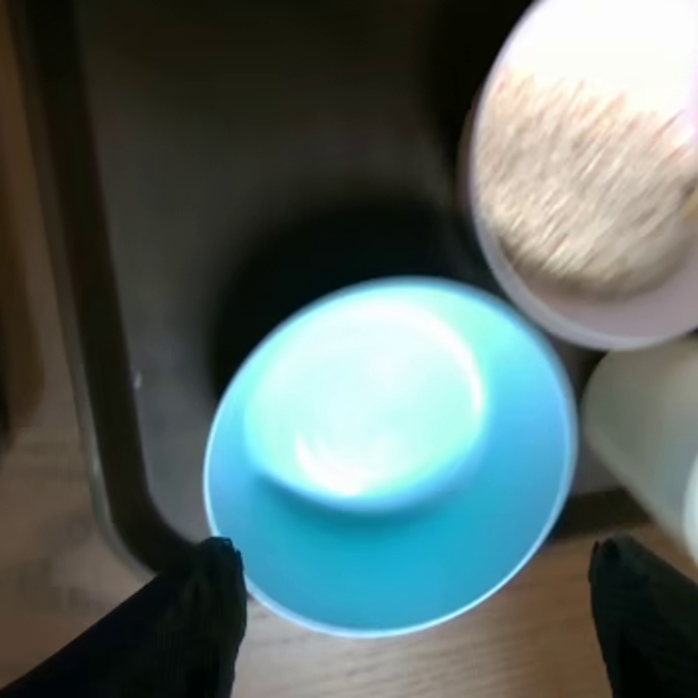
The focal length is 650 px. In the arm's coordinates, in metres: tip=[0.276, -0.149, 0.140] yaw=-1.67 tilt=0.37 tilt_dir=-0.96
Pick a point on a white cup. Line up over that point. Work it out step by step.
White cup: at (679, 418)
Where the gripper would land: (297, 355)
Gap right in the picture ≈ 0.116 m
Gap up in the picture ≈ -0.016 m
Picture right, in the arm's axes = (cos(yaw), sin(yaw)) = (cos(-1.67), sin(-1.67)) = (-0.099, -0.995)
Picture up, in the arm's axes = (-sin(yaw), cos(yaw)) = (0.995, -0.099)
Move = gap right * picture right + gap up * picture up = 0.116 * (-0.099, -0.995) + (-0.016) * (0.995, -0.099) = (-0.027, -0.114) m
New position = tip + move = (0.276, -0.149) + (-0.027, -0.114) = (0.249, -0.263) m
Length of the move = sqrt((-0.027)^2 + (-0.114)^2) = 0.117 m
Already lined up (within 0.02 m)? 0.117 >= 0.02, so no
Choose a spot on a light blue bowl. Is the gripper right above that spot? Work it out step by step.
Light blue bowl: at (378, 551)
Where the gripper would land: (297, 355)
Gap right in the picture ≈ 0.029 m
Gap up in the picture ≈ -0.078 m
Picture right, in the arm's axes = (cos(yaw), sin(yaw)) = (cos(-1.67), sin(-1.67)) = (-0.099, -0.995)
Picture up, in the arm's axes = (-sin(yaw), cos(yaw)) = (0.995, -0.099)
Move = gap right * picture right + gap up * picture up = 0.029 * (-0.099, -0.995) + (-0.078) * (0.995, -0.099) = (-0.080, -0.021) m
New position = tip + move = (0.276, -0.149) + (-0.080, -0.021) = (0.196, -0.170) m
Length of the move = sqrt((-0.080)^2 + (-0.021)^2) = 0.083 m
Lined up (within 0.02 m)? 0.083 >= 0.02, so no
